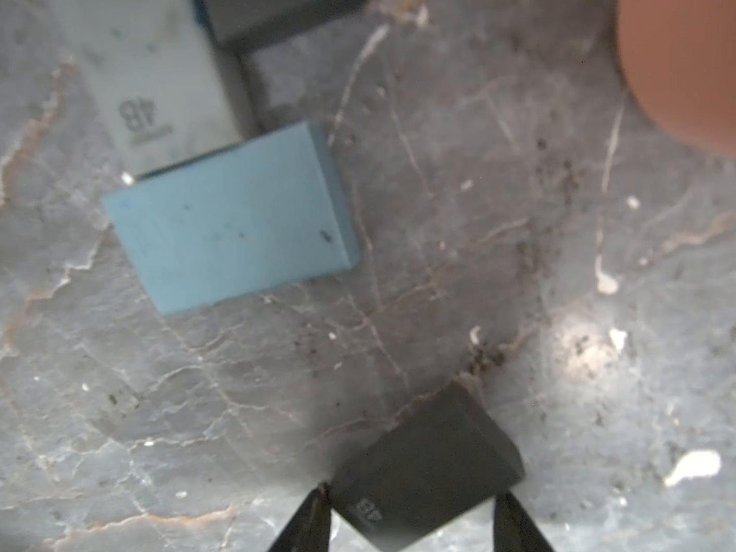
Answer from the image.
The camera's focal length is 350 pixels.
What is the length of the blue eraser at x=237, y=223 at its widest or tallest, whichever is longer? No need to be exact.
5 cm
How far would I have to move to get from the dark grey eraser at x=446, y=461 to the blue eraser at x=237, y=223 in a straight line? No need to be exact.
7 cm
